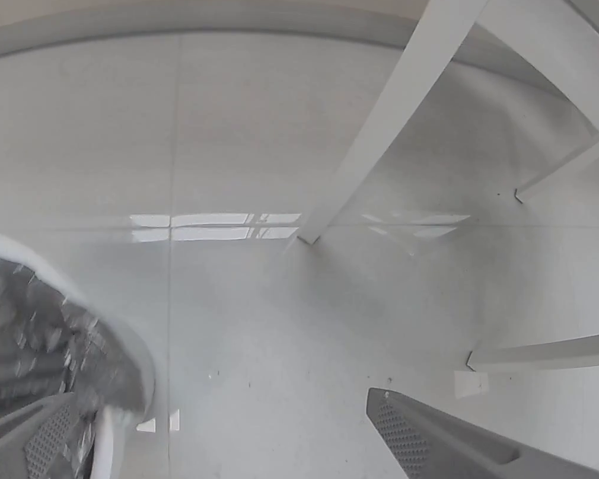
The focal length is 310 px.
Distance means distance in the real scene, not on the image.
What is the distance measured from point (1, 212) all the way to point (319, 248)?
0.514 m

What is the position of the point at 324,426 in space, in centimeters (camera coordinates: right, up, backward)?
(4.3, -24.4, -37.4)

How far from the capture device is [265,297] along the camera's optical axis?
1.349 ft

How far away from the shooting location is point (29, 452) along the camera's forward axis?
4.7cm

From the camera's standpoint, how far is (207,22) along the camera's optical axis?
21.63 inches

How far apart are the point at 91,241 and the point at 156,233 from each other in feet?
0.324

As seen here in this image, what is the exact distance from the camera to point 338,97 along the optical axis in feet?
1.873

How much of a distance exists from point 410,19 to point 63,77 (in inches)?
27.97

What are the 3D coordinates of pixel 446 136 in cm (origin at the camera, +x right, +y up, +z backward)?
(30.7, 20.8, -61.0)

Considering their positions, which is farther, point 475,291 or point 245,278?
point 475,291

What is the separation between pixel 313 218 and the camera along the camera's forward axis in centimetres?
39.5

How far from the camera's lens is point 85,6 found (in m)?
0.383

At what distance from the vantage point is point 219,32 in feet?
1.869

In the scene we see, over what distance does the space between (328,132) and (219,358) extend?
40.7 cm

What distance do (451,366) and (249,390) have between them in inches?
12.19

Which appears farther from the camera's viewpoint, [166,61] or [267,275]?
[166,61]

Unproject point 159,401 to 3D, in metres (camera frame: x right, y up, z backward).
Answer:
(-0.168, -0.206, -0.330)

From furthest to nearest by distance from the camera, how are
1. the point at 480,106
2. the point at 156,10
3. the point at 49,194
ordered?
the point at 480,106
the point at 156,10
the point at 49,194

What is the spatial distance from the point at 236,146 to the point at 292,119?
11.7 cm

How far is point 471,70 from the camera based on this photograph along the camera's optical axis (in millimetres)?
733

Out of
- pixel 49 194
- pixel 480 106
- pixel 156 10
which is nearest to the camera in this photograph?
pixel 49 194

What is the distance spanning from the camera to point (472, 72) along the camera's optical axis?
73.2 centimetres

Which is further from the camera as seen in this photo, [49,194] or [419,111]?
[419,111]
